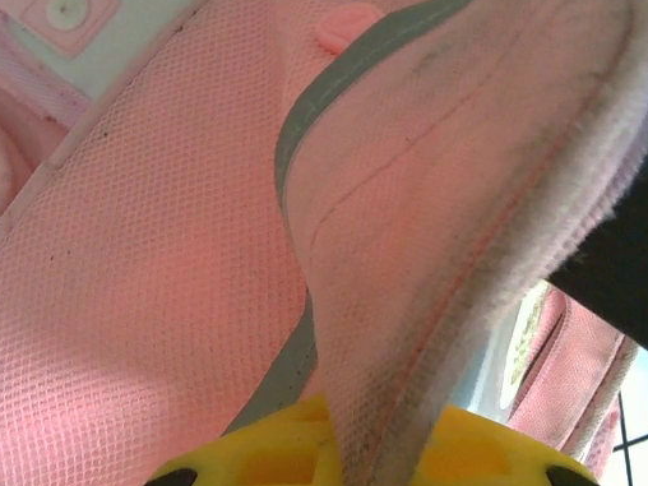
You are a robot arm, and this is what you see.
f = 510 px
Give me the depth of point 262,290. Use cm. It's about 18.2 cm away.
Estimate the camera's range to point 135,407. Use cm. Estimated at 18.0 cm.
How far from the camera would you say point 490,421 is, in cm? That's 7.7 cm.
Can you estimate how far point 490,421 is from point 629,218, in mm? It comes to 38 mm.
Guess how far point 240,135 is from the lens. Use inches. Somewhere near 7.4 in.
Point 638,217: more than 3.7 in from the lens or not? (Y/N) N.
